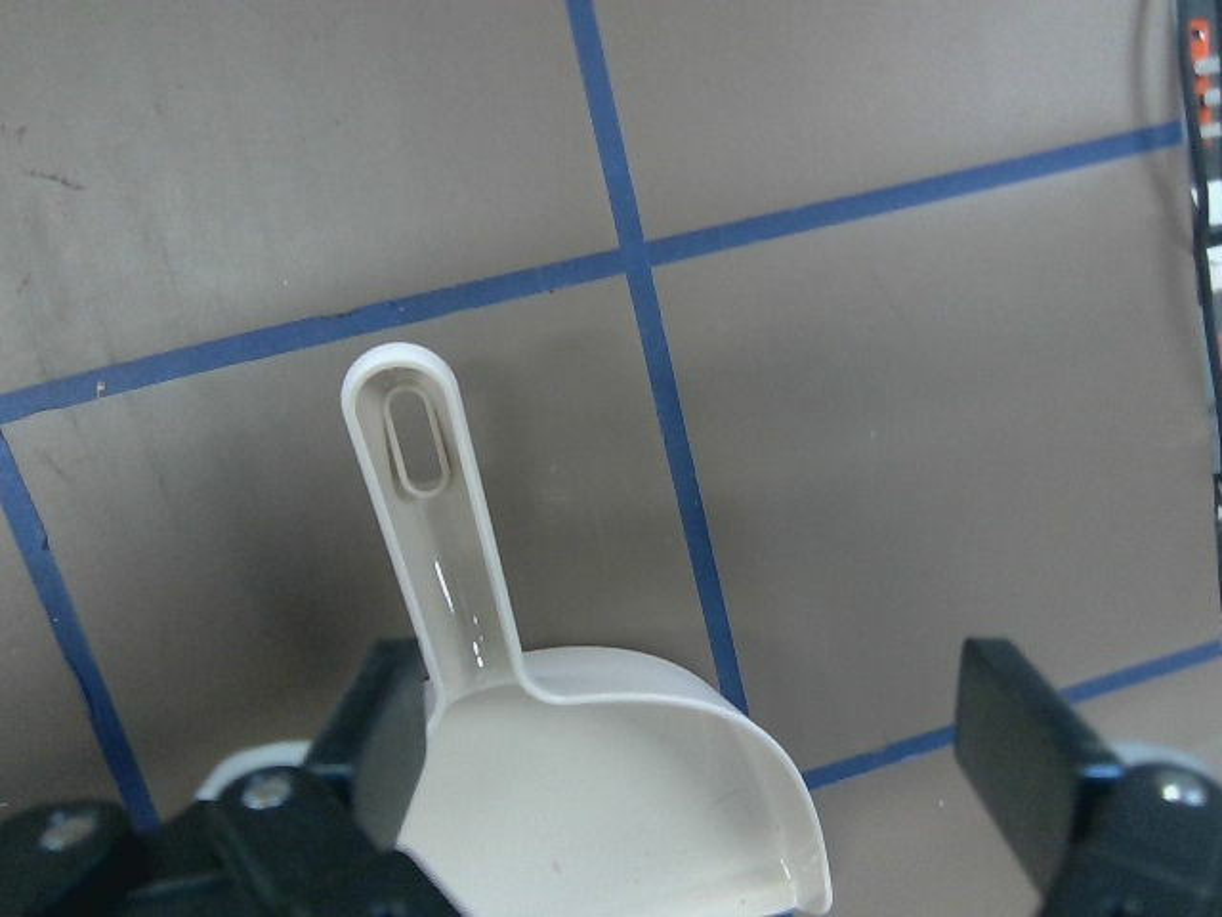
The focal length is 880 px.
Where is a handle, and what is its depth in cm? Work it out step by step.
Location: (409, 497)
Edge pixels: (384, 344), (487, 687)
Apparent size = sqrt((487 - 384)^2 + (687 - 344)^2) = 358 px
Real size: about 13.7 cm
Distance = focal length * real size / apparent size = 880 * 13.7 / 358 = 33.7 cm
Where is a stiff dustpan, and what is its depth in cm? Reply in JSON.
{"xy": [596, 782], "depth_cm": 36.6}
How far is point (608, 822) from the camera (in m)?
0.370
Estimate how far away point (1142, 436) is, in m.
0.379
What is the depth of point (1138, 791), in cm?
10.2
